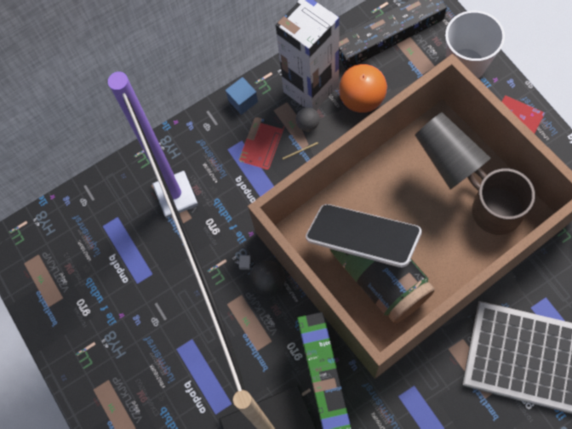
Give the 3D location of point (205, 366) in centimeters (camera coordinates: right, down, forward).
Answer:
(-12.4, 23.4, 126.1)

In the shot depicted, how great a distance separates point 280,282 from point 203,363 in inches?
6.85

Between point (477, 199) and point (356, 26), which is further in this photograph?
point (356, 26)

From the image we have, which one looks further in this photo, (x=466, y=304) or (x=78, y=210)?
(x=78, y=210)

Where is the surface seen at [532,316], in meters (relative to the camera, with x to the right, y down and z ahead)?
(0.369, 0.153, 1.245)

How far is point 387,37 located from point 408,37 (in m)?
0.058

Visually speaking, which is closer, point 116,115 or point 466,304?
point 466,304

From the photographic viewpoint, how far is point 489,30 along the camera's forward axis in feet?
4.449

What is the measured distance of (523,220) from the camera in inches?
51.51

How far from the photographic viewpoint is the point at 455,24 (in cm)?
134.8

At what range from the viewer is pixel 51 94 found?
1476 millimetres

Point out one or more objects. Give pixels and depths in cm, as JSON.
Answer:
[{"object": "mug", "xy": [501, 200], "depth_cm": 131.8}, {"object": "phone", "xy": [364, 235], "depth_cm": 120.3}, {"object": "cup", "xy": [474, 40], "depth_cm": 139.4}, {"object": "box", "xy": [389, 30], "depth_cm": 139.9}]

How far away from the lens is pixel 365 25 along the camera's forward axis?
1405 millimetres

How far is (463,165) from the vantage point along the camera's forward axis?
47.45 inches

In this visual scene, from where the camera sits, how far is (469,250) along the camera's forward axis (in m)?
1.297

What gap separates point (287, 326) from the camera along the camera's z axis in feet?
4.182

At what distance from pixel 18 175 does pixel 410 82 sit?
798 mm

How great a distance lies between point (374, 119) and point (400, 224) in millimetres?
168
